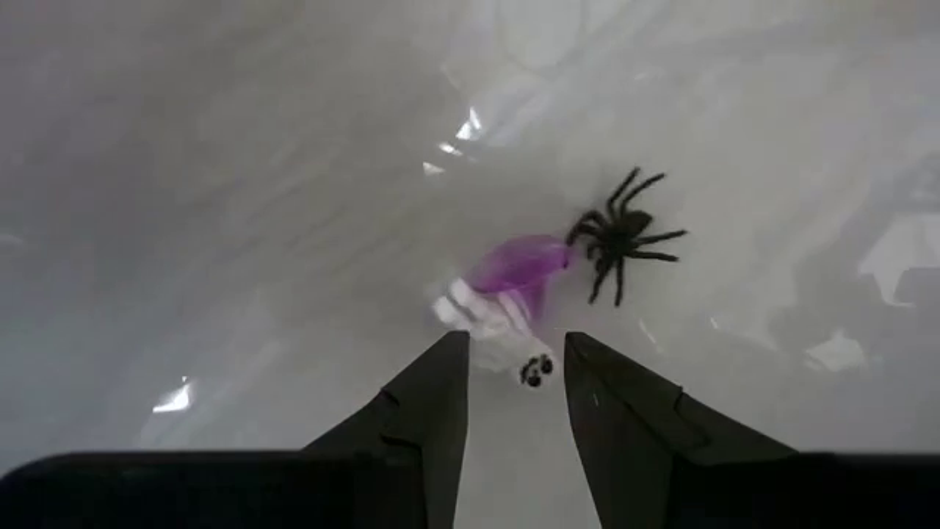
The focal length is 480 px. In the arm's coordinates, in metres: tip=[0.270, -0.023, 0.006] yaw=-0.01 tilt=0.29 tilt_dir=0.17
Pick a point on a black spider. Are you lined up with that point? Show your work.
Black spider: pixel (624, 243)
Spot straight below the gripper: (506, 338)
Gap right in the image ≈ 0.033 m
Gap up in the image ≈ 0.021 m
Image right, in the arm's axes = (cos(yaw), sin(yaw)) = (cos(-0.01), sin(-0.01)) = (1.000, -0.010)
Image up, in the arm's axes = (-sin(yaw), cos(yaw)) = (0.010, 1.000)
Move = gap right · image right + gap up · image up = 0.033 · (1.000, -0.010) + 0.021 · (0.010, 1.000) = (0.033, 0.021) m
Target = tip + move = (0.270, -0.023) + (0.033, 0.021) = (0.303, -0.002) m
Length of the move = √(0.033² + 0.021²) = 0.039 m
Lined up (within 0.02 m)? 0.039 ≥ 0.02, so no
